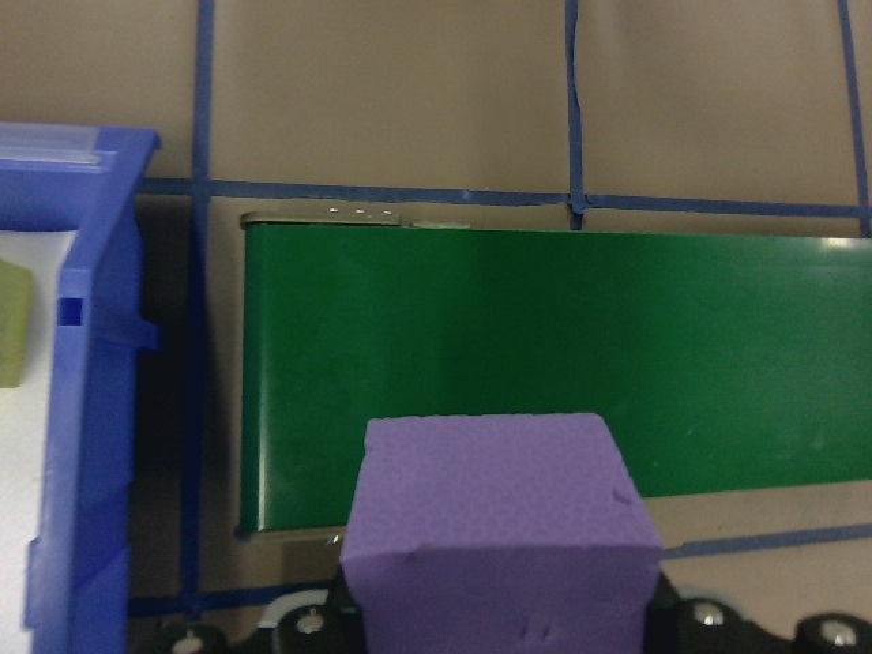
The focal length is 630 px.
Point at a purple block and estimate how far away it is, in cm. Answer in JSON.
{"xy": [500, 537], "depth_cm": 13.6}
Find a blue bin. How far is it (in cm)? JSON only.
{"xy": [71, 177], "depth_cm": 30.5}
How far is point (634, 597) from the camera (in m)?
0.133
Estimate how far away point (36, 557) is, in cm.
23.5
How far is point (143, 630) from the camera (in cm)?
34.7
